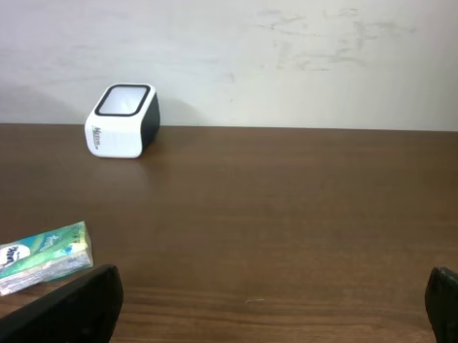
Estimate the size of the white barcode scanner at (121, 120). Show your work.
Real span: about 11.9 cm
Edges: (87, 120), (159, 120)
Span in pixels = 159 - 87 = 72 px
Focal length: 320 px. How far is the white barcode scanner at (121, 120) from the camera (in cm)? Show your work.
Depth = focal length * real span / span in pixels = 320 * 11.9 / 72 = 52.9 cm
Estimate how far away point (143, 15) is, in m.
0.535
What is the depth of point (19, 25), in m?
0.548
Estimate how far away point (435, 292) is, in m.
0.090
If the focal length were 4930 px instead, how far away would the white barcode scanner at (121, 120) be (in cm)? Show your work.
Depth = focal length * real span / span in pixels = 4930 * 11.9 / 72 = 814.8 cm
